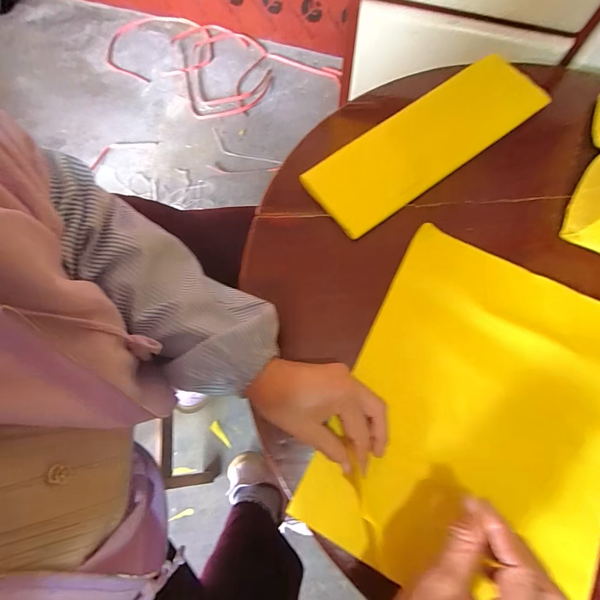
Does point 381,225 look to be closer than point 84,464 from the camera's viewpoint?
No

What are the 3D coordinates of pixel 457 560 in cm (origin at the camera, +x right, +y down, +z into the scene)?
(11.2, 18.5, 23.5)

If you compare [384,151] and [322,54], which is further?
[322,54]

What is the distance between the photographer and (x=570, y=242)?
407 millimetres

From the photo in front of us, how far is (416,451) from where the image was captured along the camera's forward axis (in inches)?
13.39

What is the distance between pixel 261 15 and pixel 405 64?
2.691 feet

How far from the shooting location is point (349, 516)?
0.319 metres

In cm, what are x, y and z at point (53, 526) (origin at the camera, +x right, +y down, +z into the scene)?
(-14.9, 13.7, 20.1)

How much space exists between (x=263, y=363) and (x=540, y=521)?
0.294 metres

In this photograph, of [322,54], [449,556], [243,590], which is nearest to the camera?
[449,556]

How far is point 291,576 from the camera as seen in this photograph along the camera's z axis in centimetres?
54.6

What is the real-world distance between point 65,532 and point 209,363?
13.8 centimetres

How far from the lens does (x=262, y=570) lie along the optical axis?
1.814 feet

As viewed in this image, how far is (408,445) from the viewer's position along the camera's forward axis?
342 millimetres

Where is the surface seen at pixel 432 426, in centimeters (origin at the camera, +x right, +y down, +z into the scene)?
(13.8, 13.2, 34.7)

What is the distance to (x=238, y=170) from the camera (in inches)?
40.99

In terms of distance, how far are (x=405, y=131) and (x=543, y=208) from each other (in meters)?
0.199

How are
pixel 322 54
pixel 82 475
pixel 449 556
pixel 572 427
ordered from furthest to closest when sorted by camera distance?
pixel 322 54
pixel 572 427
pixel 449 556
pixel 82 475

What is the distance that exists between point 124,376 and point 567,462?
0.409 metres

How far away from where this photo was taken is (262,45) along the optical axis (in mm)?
1186

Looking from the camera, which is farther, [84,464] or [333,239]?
[333,239]

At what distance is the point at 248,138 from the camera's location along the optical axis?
1.093 metres

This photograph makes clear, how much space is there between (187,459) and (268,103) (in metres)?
1.116
